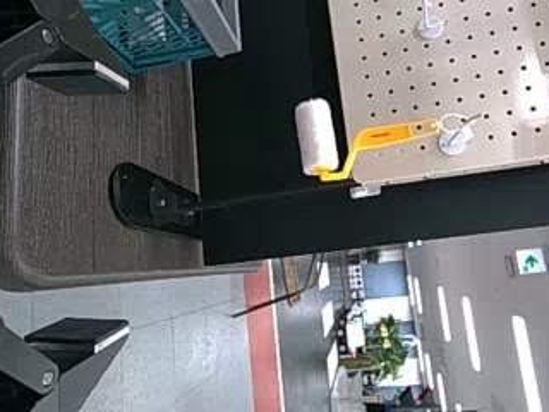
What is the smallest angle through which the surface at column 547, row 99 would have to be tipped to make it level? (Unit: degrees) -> 88
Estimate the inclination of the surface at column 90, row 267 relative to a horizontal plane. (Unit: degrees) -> 0
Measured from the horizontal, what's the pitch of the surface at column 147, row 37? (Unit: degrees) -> 88
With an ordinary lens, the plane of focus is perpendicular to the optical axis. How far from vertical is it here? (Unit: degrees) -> 14
